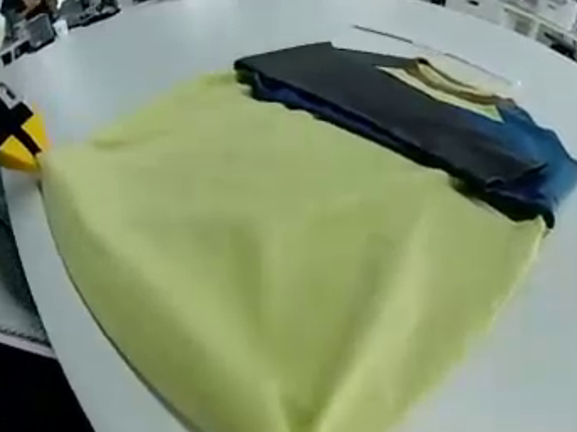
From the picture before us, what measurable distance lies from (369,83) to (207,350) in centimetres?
29.3

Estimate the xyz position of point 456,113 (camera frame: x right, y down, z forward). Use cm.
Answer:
(15.1, -10.3, 29.5)

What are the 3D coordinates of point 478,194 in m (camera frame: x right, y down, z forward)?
(0.126, -0.021, 0.216)

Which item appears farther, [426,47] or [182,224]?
[426,47]

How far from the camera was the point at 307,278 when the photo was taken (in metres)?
0.161

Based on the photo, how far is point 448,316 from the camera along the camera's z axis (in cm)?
14.3

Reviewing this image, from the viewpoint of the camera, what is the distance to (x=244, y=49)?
0.458 m

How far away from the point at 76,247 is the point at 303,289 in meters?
0.142

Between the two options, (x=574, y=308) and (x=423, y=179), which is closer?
(x=574, y=308)

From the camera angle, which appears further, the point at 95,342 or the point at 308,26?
the point at 308,26

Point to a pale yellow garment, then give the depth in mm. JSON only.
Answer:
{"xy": [280, 249], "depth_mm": 173}

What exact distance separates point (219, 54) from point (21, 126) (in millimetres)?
278

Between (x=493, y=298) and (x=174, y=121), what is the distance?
27.7 cm

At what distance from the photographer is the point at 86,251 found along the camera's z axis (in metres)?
0.185

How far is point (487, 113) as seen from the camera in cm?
30.4

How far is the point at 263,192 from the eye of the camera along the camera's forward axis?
0.683 ft

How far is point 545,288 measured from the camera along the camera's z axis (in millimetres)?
160

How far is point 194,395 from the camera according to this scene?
0.405 feet
